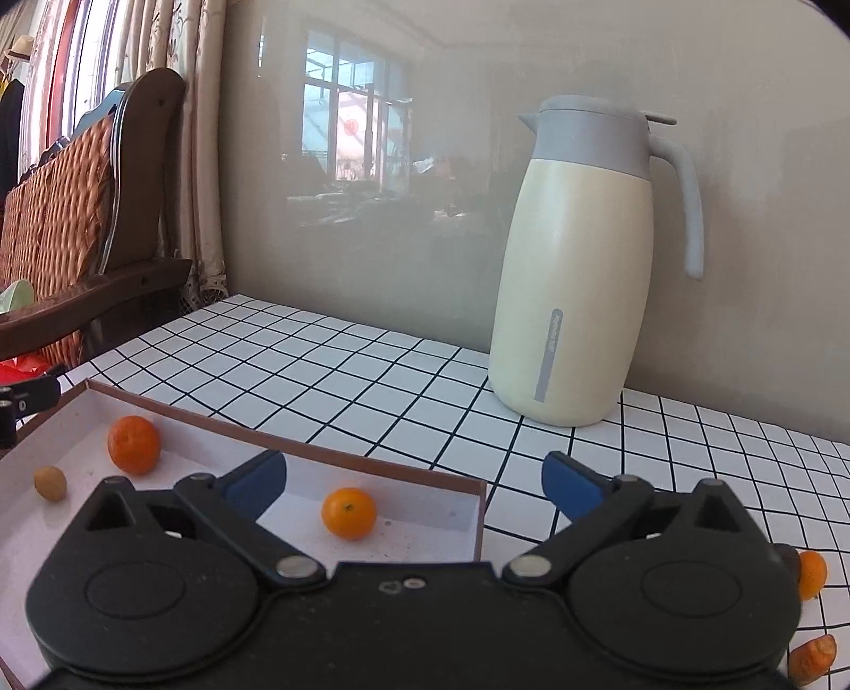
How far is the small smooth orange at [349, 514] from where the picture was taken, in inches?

That's 7.9 in.

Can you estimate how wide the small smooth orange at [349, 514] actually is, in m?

I'd put it at 0.030 m.

